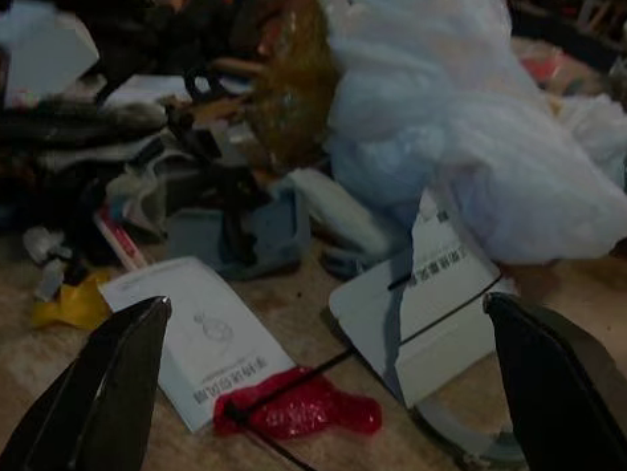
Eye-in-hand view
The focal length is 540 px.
What is the Euclidean distance between the yellow scrap at [77, 305] and the white paper card at [211, 353]?
Answer:
2.9 inches
For this image, determine the depth of the spot at [575, 364].
Answer:
3.1 inches
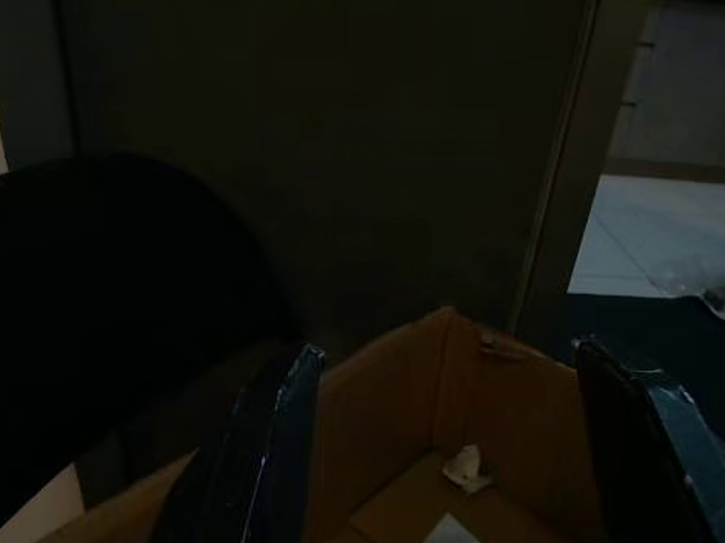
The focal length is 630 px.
What is the Euclidean distance between the box at [414, 391] and the spot at [23, 11]?
Answer:
17.4 inches
For this image, determine the depth of the box at [414, 391].
Answer:
21.3 inches
